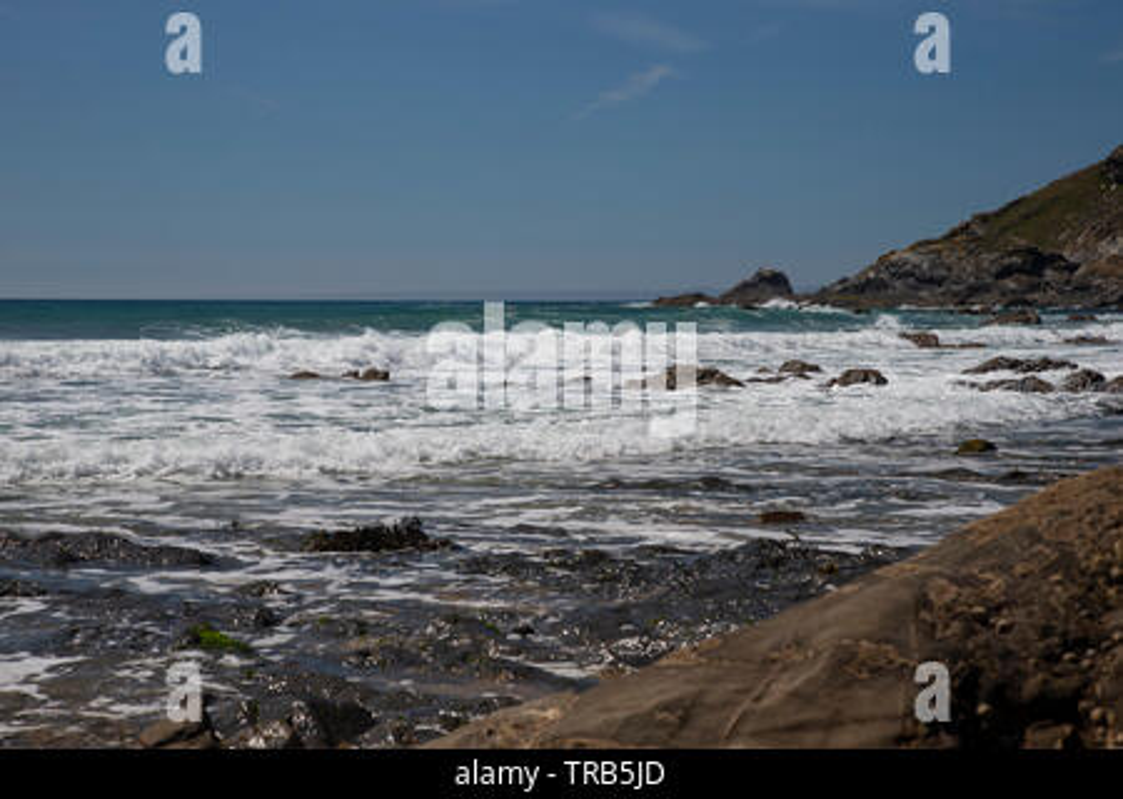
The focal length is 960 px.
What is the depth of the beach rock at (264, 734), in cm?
402.3
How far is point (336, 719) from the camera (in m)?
4.203
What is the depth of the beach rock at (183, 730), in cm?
365.2
